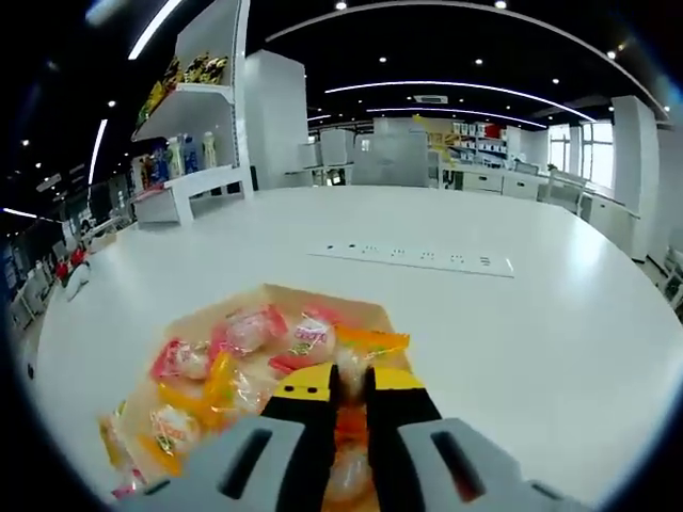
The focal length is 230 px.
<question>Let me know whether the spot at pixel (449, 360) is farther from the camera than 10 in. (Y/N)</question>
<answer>N.</answer>
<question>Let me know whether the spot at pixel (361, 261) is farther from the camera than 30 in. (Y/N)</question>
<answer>N.</answer>
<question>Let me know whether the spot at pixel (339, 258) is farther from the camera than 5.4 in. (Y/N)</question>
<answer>Y.</answer>
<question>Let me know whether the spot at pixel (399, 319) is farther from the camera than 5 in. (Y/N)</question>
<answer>Y.</answer>
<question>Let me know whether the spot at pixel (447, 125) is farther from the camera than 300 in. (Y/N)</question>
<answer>N.</answer>
